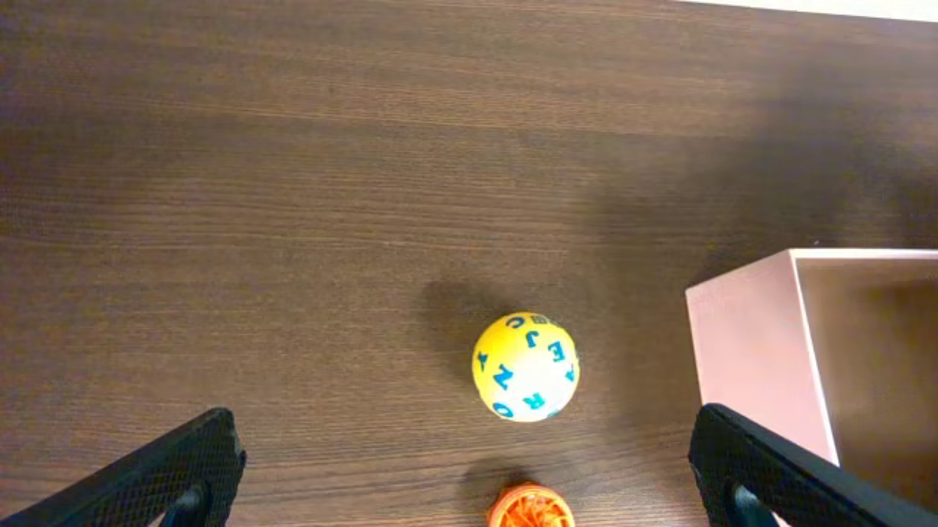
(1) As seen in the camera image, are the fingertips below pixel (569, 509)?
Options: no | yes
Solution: no
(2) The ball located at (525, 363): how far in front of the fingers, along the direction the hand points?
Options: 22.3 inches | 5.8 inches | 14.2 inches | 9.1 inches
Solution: 5.8 inches
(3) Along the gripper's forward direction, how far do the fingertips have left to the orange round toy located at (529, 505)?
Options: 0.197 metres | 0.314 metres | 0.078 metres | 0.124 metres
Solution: 0.124 metres
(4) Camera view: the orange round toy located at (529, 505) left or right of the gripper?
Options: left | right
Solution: right
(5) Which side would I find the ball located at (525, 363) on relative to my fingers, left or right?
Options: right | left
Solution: right
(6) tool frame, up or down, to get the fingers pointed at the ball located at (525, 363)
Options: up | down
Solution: down
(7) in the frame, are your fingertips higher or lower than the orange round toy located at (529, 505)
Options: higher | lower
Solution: higher
